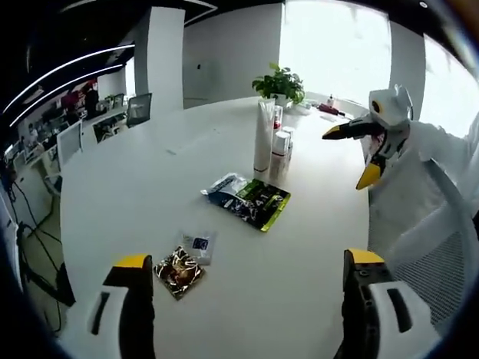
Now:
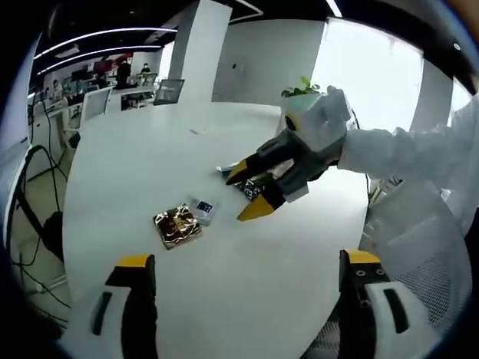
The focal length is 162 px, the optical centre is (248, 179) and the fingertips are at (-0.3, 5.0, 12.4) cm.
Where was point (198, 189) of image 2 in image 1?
[189, 221]
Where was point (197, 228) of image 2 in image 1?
[199, 270]
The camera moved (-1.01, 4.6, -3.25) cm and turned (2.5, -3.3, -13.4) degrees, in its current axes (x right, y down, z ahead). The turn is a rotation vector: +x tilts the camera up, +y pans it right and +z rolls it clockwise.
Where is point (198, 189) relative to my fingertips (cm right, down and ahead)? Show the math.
In image 1: (189, 221)
Lens distortion: too large to triangulate
Estimated depth ≈ 30.5 cm
Right of the camera ≈ -9.8 cm
Down from the camera ≈ 1.9 cm
From the fingertips = (right, down, depth) - fingertips = (-9.8, 1.9, 30.5) - (-0.3, 5.0, 12.4) = (-9.5, -3.1, 18.1) cm
If I closed now, would that point be between the fingertips? no
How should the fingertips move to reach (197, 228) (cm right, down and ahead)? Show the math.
In image 1: (199, 270)
Lens distortion: too large to triangulate
Estimated depth ≈ 23.0 cm
Right of the camera ≈ -7.7 cm
Down from the camera ≈ 7.4 cm
From the fingertips = (right, down, depth) - fingertips = (-7.7, 7.4, 23.0) - (-0.3, 5.0, 12.4) = (-7.4, 2.4, 10.6) cm
If I closed now, would that point be between the fingertips? no
